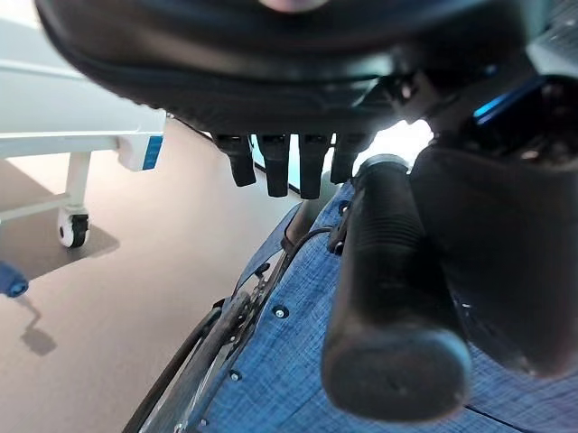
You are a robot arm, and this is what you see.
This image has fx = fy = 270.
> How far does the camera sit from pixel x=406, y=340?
6.1 centimetres
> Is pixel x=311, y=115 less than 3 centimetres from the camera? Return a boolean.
false
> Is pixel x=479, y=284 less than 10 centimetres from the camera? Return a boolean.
true
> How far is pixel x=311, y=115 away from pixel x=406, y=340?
5.6 centimetres
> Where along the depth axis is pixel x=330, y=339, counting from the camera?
6.9 centimetres
